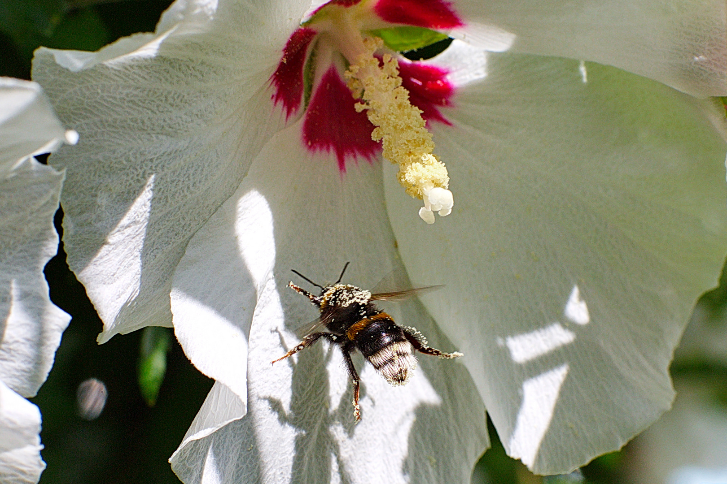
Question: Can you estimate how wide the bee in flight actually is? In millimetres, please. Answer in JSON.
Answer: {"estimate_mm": 17}

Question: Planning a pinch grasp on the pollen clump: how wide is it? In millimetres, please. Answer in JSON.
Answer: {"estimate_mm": 7}

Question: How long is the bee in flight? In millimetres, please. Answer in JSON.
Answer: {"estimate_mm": 25}

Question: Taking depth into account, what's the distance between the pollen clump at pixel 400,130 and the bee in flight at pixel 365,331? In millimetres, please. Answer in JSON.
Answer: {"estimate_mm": 27}

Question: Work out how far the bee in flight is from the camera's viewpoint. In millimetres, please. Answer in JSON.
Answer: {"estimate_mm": 156}

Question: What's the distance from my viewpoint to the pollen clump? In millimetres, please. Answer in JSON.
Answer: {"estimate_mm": 156}

